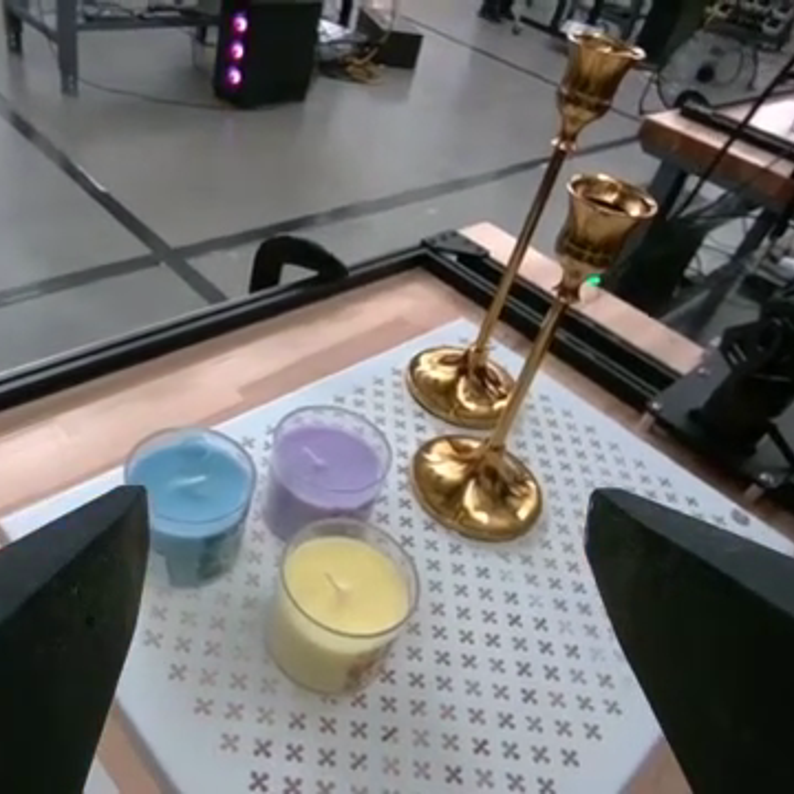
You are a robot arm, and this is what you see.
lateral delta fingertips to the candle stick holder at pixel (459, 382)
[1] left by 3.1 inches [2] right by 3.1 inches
[2]
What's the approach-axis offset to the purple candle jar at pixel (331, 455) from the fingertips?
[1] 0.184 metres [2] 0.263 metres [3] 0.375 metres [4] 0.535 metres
[1]
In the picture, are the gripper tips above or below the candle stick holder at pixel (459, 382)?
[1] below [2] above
[1]
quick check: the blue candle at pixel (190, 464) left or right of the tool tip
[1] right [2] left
[2]
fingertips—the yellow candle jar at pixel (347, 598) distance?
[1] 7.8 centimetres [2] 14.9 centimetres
[2]
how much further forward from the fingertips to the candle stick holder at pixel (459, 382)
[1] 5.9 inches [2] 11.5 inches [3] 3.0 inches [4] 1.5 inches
[2]
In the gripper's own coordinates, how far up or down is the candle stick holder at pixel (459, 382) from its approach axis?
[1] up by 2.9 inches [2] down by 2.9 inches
[2]
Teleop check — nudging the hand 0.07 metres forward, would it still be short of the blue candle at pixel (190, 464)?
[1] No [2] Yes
[2]
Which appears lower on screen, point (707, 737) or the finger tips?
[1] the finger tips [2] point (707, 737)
[2]
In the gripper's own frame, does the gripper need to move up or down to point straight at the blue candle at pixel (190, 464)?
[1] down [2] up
[1]
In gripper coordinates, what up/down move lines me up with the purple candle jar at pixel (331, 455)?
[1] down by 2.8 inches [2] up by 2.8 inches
[1]
